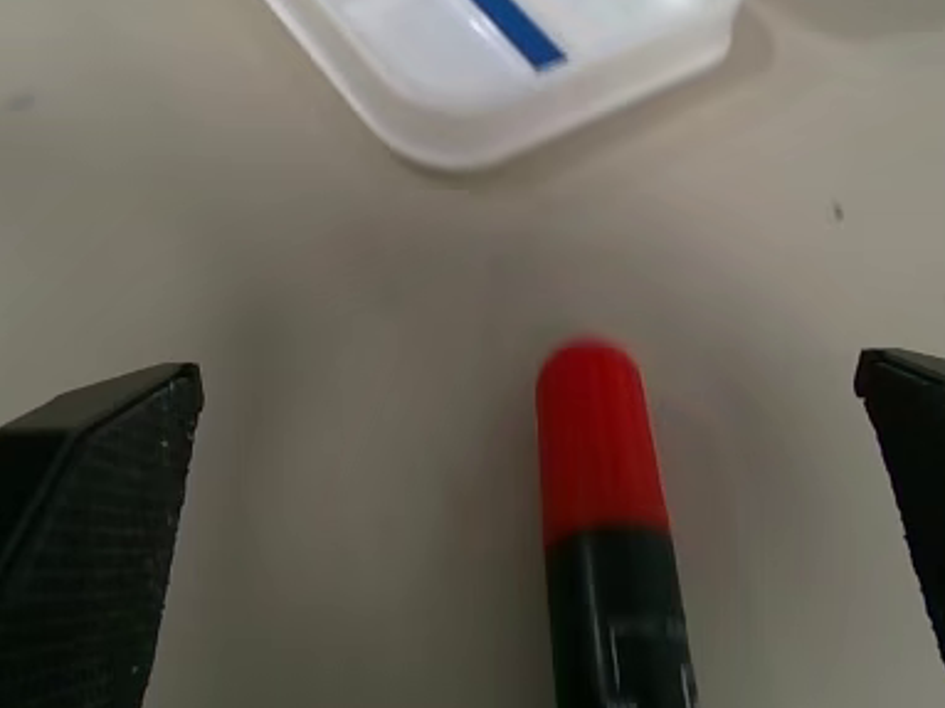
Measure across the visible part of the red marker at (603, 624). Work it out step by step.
Real size ≈ 1.8 cm
Endpoints: (550, 630), (685, 617)
Size in pixels = √((685 - 550)² + (630 - 617)²) = 136 px
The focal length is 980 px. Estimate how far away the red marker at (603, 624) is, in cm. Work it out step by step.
Distance = focal length · real size / size in pixels = 980 · 1.8 / 136 = 13.0 cm
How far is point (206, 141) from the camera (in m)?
0.20
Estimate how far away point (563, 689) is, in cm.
12.9
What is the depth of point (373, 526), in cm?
15.1
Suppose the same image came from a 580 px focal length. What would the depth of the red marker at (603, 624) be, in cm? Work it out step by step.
Distance = focal length · real size / size in pixels = 580 · 1.8 / 136 = 7.7 cm
